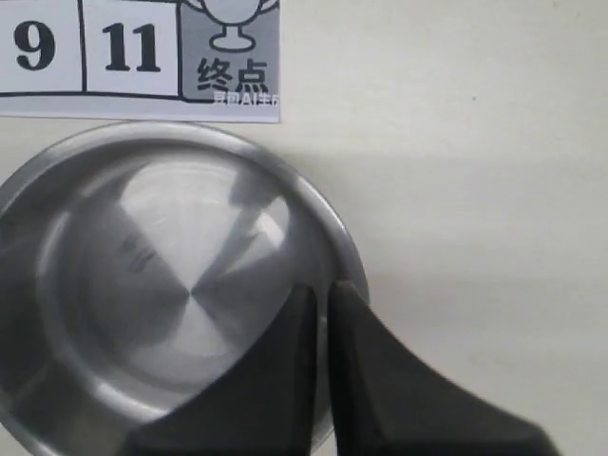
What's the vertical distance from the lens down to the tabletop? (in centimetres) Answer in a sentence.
The camera is 23.8 cm above the tabletop.
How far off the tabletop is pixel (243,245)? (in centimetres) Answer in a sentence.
Relative to the tabletop, the height of pixel (243,245) is 0.0 cm.
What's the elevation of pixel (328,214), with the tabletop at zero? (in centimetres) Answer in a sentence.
Relative to the tabletop, the height of pixel (328,214) is 4.4 cm.
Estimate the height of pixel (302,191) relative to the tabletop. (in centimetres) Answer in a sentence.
Relative to the tabletop, the height of pixel (302,191) is 4.3 cm.
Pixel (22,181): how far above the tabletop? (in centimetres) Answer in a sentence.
Measured up from the tabletop, pixel (22,181) is at 4.4 cm.
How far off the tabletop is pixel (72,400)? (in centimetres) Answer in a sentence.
Relative to the tabletop, the height of pixel (72,400) is 1.5 cm.
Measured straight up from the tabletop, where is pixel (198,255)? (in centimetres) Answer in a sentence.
Measured up from the tabletop, pixel (198,255) is at 0.0 cm.
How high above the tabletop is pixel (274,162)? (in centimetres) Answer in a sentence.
Pixel (274,162) is 4.2 cm above the tabletop.
